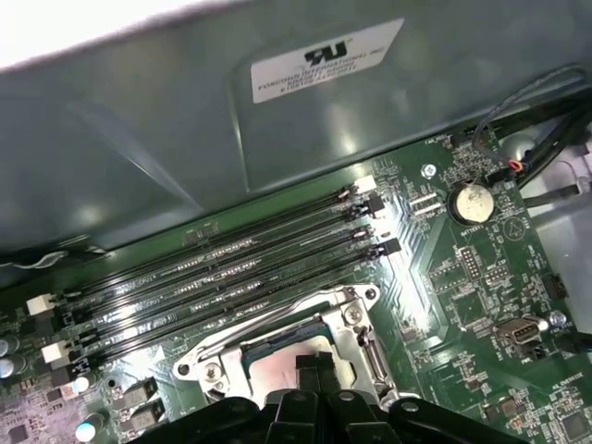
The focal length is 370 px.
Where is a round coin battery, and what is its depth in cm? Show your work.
Pixel: (471, 201)
Endpoints: (448, 204), (494, 204)
Apparent size = 494 - 448 = 46 px
Physical size: about 2.3 cm
Depth = focal length * physical size / apparent size = 370 * 2.3 / 46 = 18.5 cm
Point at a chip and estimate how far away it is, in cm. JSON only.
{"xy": [278, 370], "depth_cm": 16.5}
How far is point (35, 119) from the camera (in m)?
0.062
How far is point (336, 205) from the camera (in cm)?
17.9
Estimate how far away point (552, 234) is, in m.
0.207
